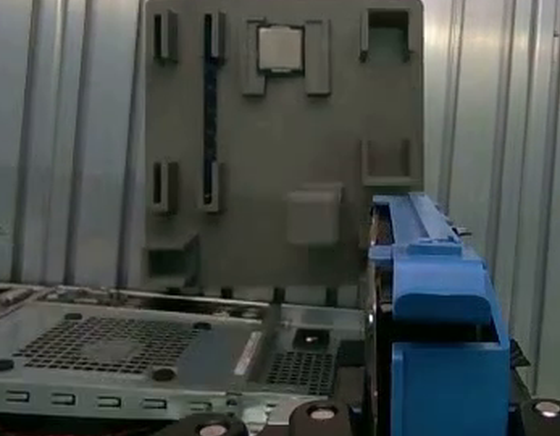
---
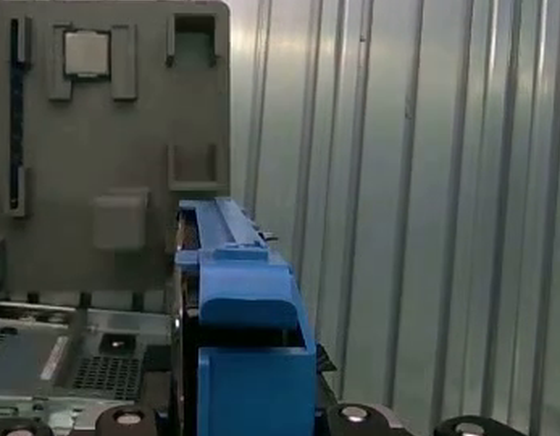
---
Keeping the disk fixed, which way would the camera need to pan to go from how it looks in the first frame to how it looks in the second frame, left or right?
right
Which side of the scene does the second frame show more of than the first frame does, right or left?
right
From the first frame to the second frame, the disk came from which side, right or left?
right
